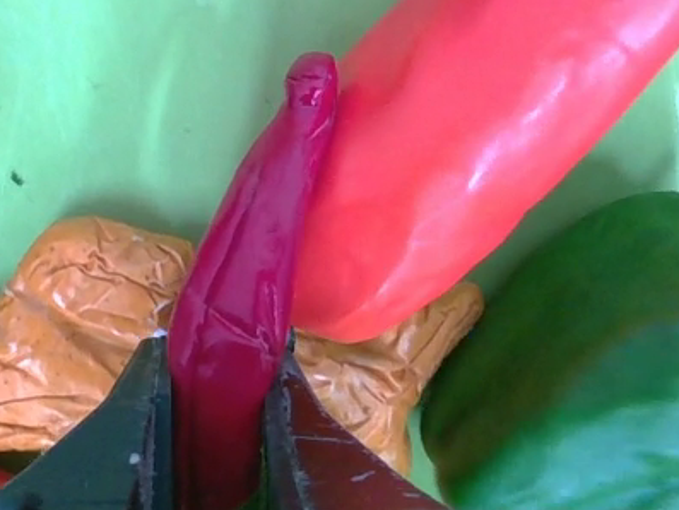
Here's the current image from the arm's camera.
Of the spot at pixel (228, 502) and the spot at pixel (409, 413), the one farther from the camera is the spot at pixel (409, 413).
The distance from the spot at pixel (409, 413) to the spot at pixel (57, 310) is 9.4 cm.
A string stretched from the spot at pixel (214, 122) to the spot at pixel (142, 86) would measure 1.7 cm.
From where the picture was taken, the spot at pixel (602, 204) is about 19.4 cm away.
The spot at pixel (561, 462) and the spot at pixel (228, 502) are 6.8 cm apart.
